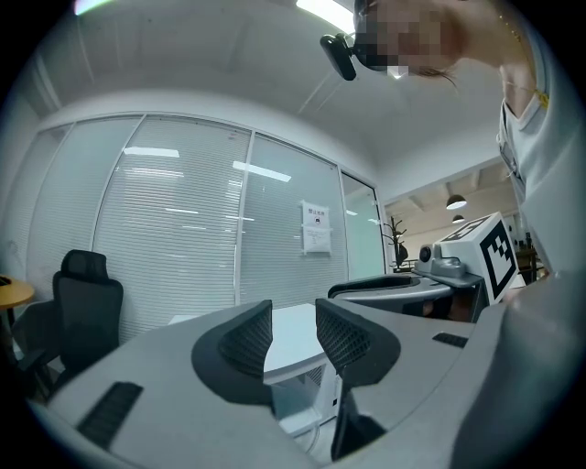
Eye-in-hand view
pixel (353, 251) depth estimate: 1.455 meters
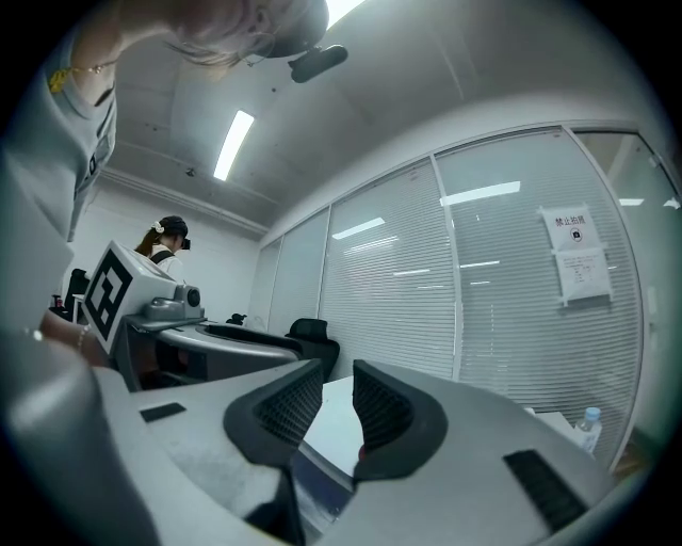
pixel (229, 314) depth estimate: 2.602 meters
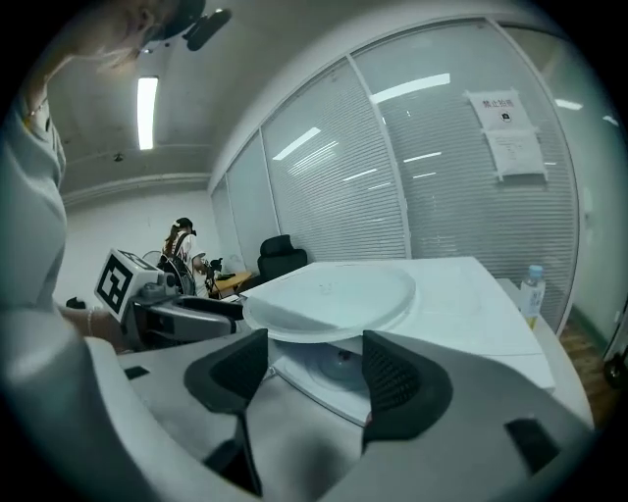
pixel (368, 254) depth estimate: 0.902 meters
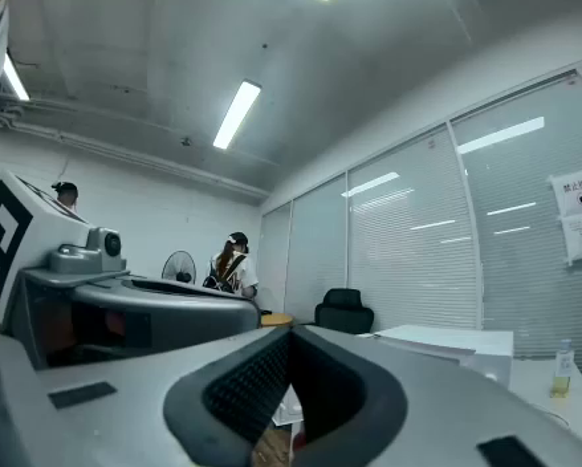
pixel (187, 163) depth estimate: 3.235 meters
